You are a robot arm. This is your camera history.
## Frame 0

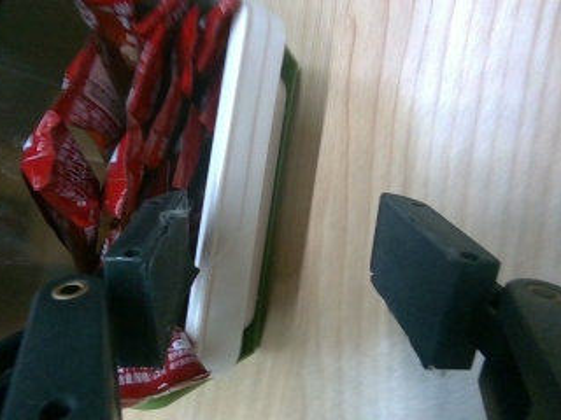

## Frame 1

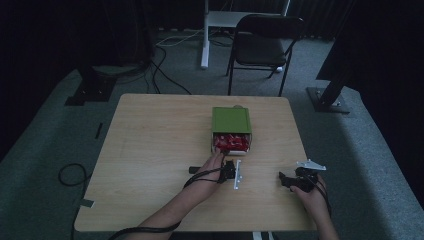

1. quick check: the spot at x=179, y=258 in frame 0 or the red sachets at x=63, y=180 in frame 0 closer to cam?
From the camera's viewpoint, the closer of the spot at x=179, y=258 in frame 0 and the red sachets at x=63, y=180 in frame 0 is the spot at x=179, y=258 in frame 0.
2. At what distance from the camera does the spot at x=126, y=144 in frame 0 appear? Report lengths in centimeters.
The estimated depth of the spot at x=126, y=144 in frame 0 from the camera is 12.4 centimetres.
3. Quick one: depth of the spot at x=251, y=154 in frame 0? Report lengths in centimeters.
The spot at x=251, y=154 in frame 0 lies at roughly 13.2 centimetres from the camera.
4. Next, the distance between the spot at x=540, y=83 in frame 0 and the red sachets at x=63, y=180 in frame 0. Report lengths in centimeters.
The spot at x=540, y=83 in frame 0 and the red sachets at x=63, y=180 in frame 0 sit about 14.8 centimetres from each other.
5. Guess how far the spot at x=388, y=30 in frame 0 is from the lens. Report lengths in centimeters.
The spot at x=388, y=30 in frame 0 lies at roughly 15.8 centimetres from the camera.
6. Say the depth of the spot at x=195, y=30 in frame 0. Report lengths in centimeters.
Looking through the camera, the spot at x=195, y=30 in frame 0 is about 12.8 centimetres away.
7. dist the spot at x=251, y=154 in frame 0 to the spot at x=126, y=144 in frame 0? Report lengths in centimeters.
Measured in 3D, the distance from the spot at x=251, y=154 in frame 0 to the spot at x=126, y=144 in frame 0 is 4.3 centimetres.
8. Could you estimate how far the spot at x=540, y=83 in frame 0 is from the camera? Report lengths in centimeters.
The z-distance from the camera to the spot at x=540, y=83 in frame 0 is 11.7 centimetres.
